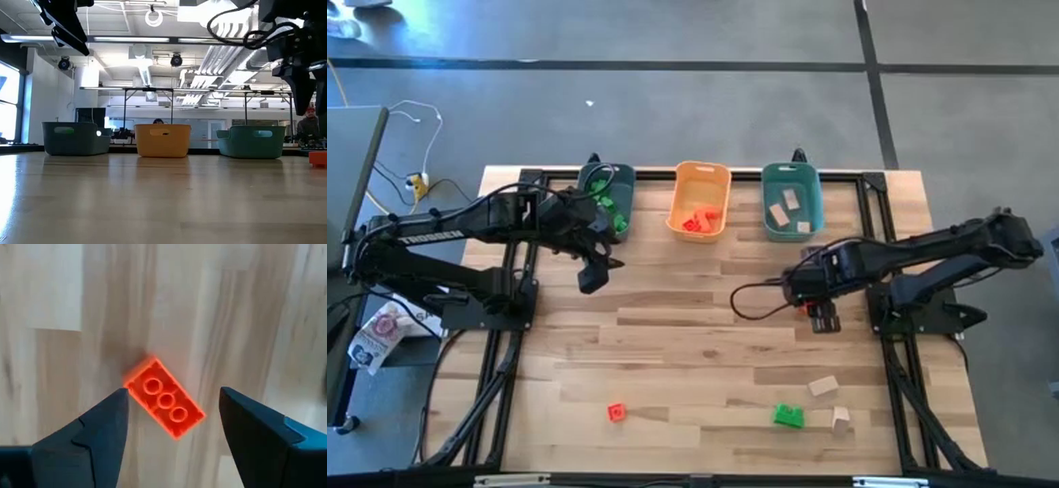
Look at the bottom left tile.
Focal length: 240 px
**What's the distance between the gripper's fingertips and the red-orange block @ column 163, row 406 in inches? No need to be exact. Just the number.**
3

